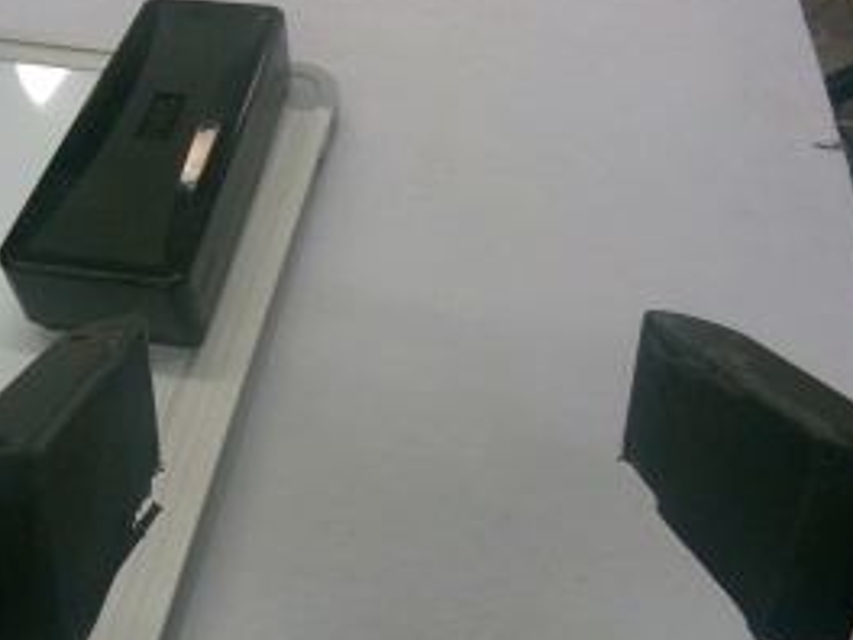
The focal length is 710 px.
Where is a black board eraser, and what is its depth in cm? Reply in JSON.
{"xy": [121, 244], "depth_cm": 17.5}
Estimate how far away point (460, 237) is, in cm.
22.9
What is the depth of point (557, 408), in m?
0.193
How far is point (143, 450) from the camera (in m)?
0.094
